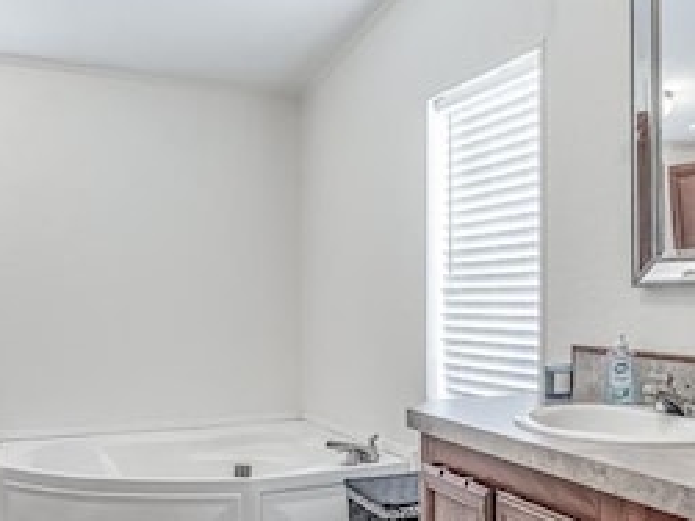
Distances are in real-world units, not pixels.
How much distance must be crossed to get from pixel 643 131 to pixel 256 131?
10.1 feet

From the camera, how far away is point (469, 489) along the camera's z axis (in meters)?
1.76

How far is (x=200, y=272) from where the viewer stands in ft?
15.5

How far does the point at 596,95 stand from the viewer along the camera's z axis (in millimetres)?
2266

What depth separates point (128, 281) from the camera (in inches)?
181

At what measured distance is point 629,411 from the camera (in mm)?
1863

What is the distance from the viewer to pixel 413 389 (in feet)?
11.2

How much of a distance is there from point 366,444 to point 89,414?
1507 mm

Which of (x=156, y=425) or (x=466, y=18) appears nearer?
(x=466, y=18)

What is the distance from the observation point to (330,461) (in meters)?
3.78

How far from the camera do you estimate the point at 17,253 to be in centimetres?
442

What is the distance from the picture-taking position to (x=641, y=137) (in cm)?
205

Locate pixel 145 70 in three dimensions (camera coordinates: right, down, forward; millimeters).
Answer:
(-999, -974, 4620)

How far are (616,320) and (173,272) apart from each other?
2988 millimetres

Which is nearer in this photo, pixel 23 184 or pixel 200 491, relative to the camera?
pixel 200 491

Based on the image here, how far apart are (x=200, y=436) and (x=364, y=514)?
6.08 feet

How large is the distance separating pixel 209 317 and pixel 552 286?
8.68 ft

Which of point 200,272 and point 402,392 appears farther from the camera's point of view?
point 200,272

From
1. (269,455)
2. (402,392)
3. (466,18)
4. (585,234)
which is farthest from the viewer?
(269,455)

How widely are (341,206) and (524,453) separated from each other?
112 inches

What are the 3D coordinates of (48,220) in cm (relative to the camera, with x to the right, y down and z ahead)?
(-143, -19, 448)

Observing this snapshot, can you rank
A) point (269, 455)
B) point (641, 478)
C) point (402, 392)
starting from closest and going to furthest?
point (641, 478) → point (402, 392) → point (269, 455)

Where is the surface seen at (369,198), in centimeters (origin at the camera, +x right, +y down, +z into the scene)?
(12, -28, 391)
